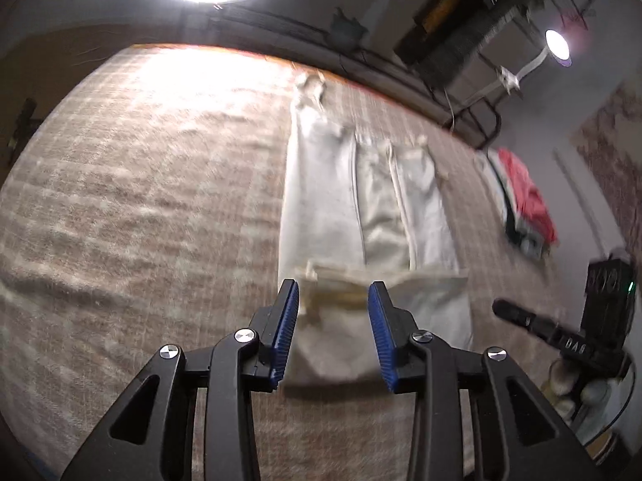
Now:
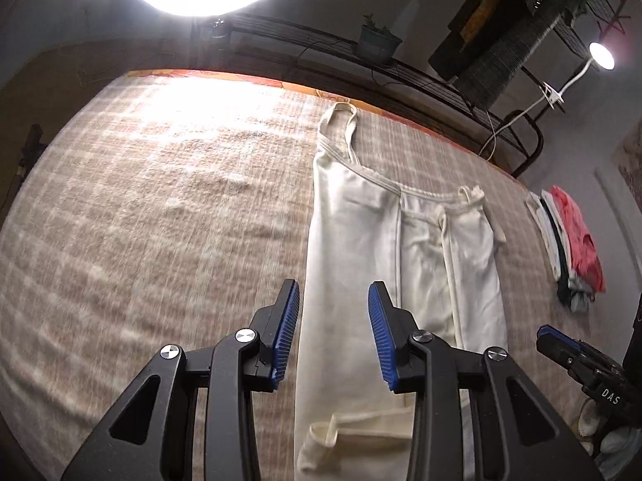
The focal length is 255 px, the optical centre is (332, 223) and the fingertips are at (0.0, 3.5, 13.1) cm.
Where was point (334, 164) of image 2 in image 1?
[307, 108]
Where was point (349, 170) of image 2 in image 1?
[318, 113]
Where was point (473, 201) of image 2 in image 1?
[417, 144]
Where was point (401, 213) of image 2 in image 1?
[356, 142]
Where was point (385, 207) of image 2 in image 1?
[344, 137]
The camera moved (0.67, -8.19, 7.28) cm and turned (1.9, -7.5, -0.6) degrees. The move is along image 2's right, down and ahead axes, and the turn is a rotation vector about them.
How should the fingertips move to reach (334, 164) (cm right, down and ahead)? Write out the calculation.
Same point in image 1: (307, 108)
Lens distortion: too large to triangulate
Depth by eye ≈ 24.8 cm
Right of the camera = (x - centre x) · depth / focal length = (334 - 332) · 24.8 / 255 = 0.2 cm
Down from the camera = (y - centre y) · depth / focal length = (164 - 223) · 24.8 / 255 = -5.7 cm
Offset = (right, down, depth) - fingertips = (0.2, -5.7, 24.8) - (0.0, 3.5, 13.1) = (0.2, -9.2, 11.7) cm
Is that point where the fingertips would close? no
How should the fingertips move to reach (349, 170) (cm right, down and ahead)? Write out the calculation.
Same point in image 1: (318, 113)
Lens distortion: too large to triangulate
Depth by eye ≈ 24.4 cm
Right of the camera = (x - centre x) · depth / focal length = (349 - 332) · 24.4 / 255 = 1.6 cm
Down from the camera = (y - centre y) · depth / focal length = (170 - 223) · 24.4 / 255 = -5.1 cm
Offset = (right, down, depth) - fingertips = (1.6, -5.1, 24.4) - (0.0, 3.5, 13.1) = (1.6, -8.6, 11.3) cm
Is that point where the fingertips would close? no
